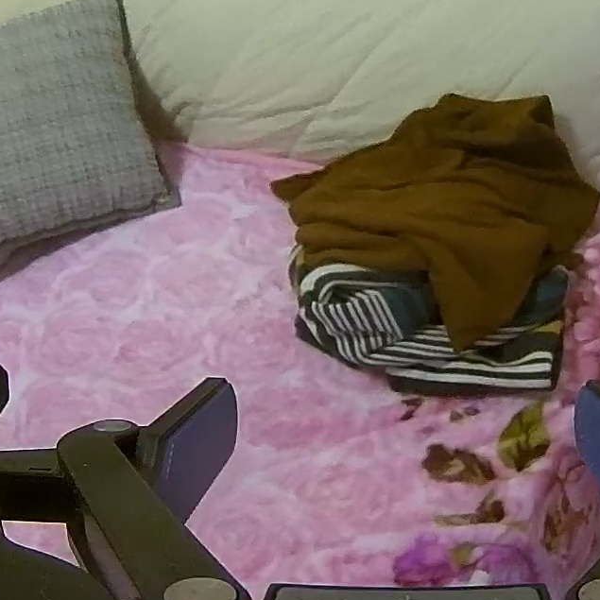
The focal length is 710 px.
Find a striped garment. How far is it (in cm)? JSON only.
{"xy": [373, 321], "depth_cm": 63.4}
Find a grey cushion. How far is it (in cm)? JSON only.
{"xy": [27, 134], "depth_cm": 91.7}
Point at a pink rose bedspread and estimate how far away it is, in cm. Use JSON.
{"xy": [348, 479], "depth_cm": 61.7}
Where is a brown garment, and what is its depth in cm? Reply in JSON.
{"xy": [473, 197], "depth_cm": 73.8}
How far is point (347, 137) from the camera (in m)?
0.941
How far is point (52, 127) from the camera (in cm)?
93.6
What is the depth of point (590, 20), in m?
0.757
